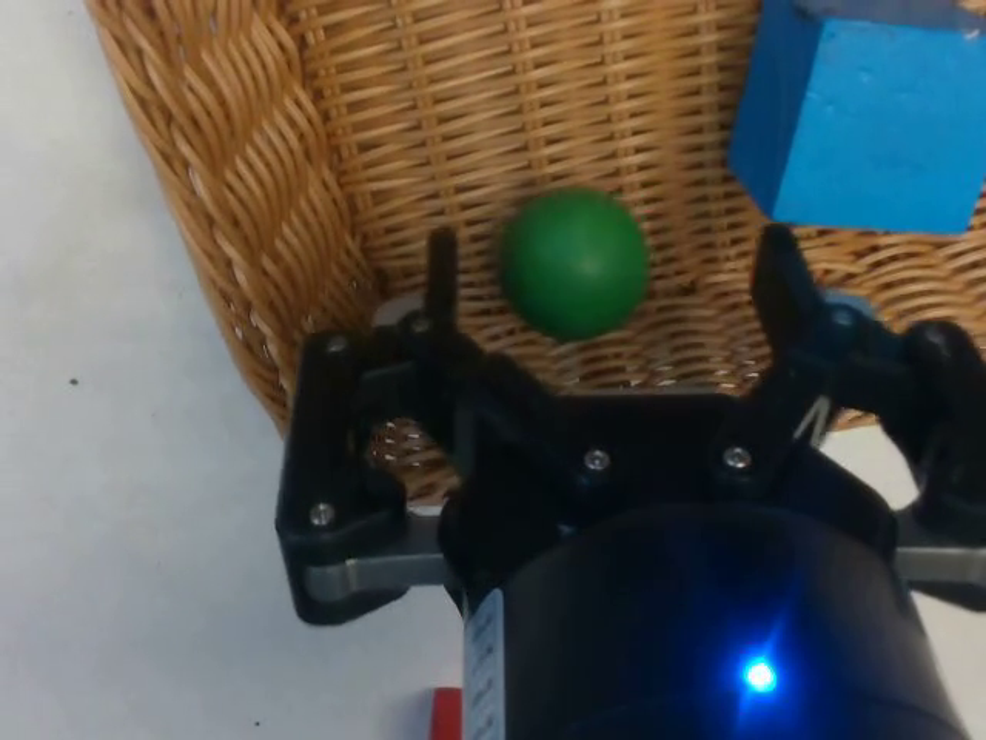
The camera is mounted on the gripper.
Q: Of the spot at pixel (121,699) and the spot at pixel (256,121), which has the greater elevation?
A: The spot at pixel (256,121)
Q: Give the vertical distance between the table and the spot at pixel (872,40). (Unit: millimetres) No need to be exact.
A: Approx. 65 millimeters
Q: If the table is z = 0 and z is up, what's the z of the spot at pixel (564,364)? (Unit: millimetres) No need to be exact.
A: Approx. 29 millimeters
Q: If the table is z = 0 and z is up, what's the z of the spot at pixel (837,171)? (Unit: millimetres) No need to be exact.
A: Approx. 65 millimeters
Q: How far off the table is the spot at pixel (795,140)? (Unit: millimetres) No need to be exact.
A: Approx. 65 millimeters
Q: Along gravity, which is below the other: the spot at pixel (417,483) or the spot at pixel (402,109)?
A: The spot at pixel (402,109)
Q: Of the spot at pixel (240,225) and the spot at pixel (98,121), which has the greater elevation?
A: The spot at pixel (240,225)
